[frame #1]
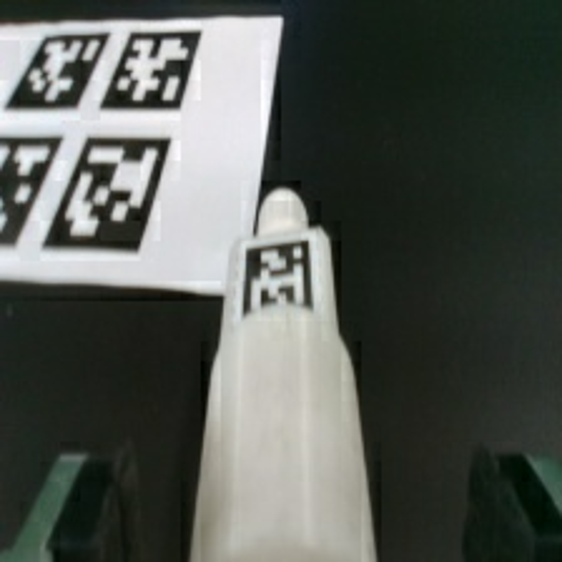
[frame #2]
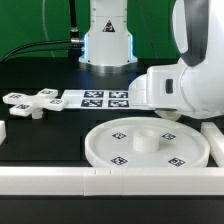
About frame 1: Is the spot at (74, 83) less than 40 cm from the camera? yes
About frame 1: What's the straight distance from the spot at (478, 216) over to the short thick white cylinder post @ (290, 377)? 11.2 cm
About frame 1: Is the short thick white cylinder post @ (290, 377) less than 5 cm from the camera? no
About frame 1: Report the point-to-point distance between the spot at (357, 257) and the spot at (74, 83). 17.8 cm
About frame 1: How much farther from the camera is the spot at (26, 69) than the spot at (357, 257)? 8.1 cm
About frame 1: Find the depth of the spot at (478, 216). 16.7 cm
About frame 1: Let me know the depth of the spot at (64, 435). 14.2 cm
